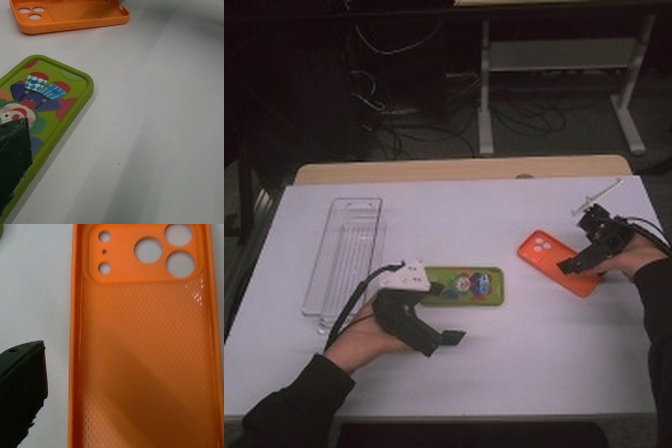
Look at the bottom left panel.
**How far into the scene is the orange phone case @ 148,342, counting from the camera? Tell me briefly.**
Approximately 13.1 cm.

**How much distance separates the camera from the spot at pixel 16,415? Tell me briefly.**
Looks like 7.2 cm.

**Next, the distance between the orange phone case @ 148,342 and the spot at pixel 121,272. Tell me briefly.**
4.3 cm

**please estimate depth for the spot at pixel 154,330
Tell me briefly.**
Looks like 13.2 cm.

